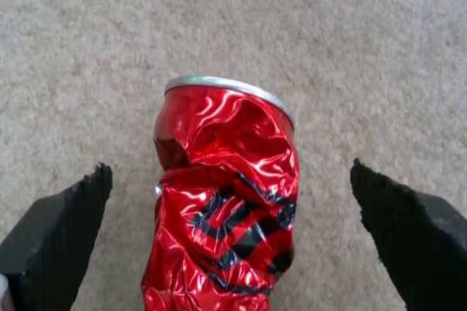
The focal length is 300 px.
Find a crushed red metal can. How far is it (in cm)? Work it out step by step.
Location: (220, 226)
Edges: (156, 222), (293, 227)
Size in the image = sqrt((293 - 156)**2 + (227 - 222)**2) = 137 px
Real size ~ 4.6 cm
Depth = focal length * real size / size in the image = 300 * 4.6 / 137 = 10.1 cm
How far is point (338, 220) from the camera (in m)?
0.141
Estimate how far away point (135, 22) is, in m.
0.179
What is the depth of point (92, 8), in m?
0.179
